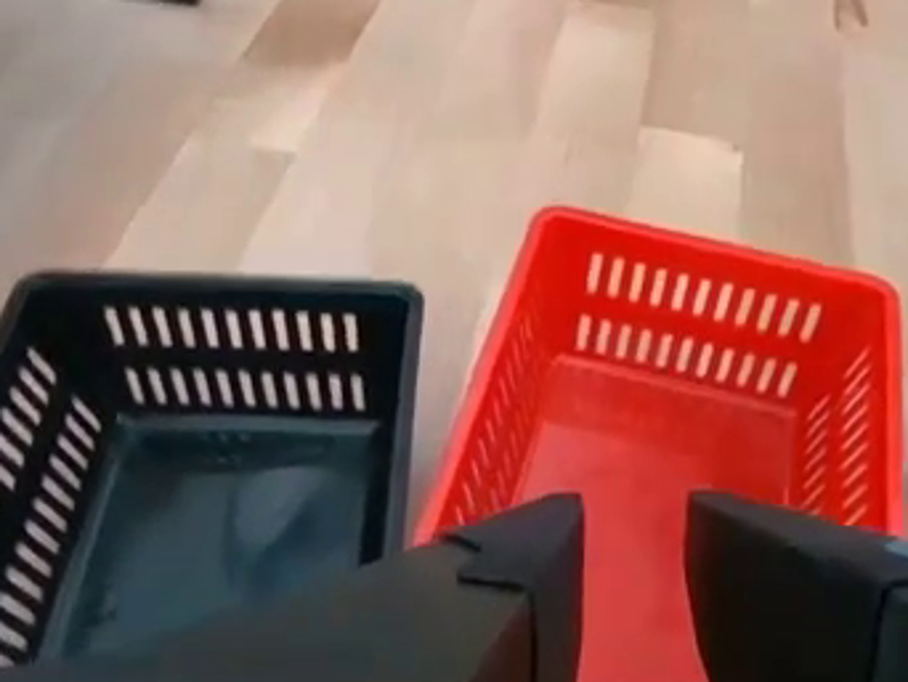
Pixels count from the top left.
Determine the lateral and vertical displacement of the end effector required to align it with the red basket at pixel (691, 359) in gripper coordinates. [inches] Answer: right: 1.5, down: 1.4
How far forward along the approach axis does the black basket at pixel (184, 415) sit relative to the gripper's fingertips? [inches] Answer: 6.3
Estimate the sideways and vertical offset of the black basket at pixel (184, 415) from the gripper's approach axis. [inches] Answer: left: 5.0, down: 1.8
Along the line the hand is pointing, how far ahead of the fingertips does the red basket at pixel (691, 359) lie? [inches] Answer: 7.5
